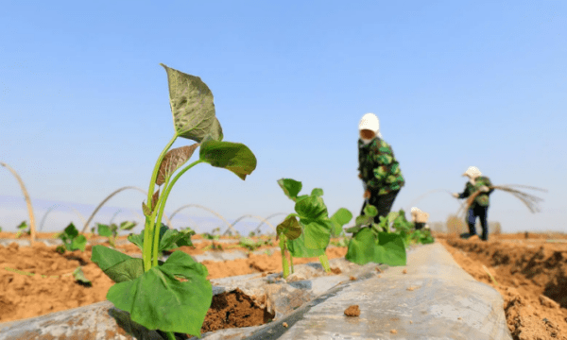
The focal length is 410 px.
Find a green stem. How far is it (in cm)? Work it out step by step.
Position in the image: (149, 205)
Endpoints: (144, 270), (175, 134)
Size in the image = √((175 − 144)² + (270 − 134)²) = 139 px
Real size ≈ 12.1 cm
Distance = focal length × real size ÷ size in the image = 410 × 12.1 ÷ 139 = 35.7 cm
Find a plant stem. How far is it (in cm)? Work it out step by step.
Position in the image: (163, 206)
Endpoints: (152, 264), (197, 160)
Size in the image = √((197 − 152)² + (264 − 160)²) = 113 px
Real size ≈ 10.0 cm
Distance = focal length × real size ÷ size in the image = 410 × 10.0 ÷ 113 = 36.3 cm
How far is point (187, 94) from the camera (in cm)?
37.1
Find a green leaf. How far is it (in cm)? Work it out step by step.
Position in the image: (167, 296)
Endpoints: (111, 301), (212, 291)
Size in the image = √((212 − 111)² + (301 − 291)²) = 101 px
Real size ≈ 8.0 cm
Distance = focal length × real size ÷ size in the image = 410 × 8.0 ÷ 101 = 32.5 cm
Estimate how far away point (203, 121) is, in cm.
38.0
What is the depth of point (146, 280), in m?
0.331
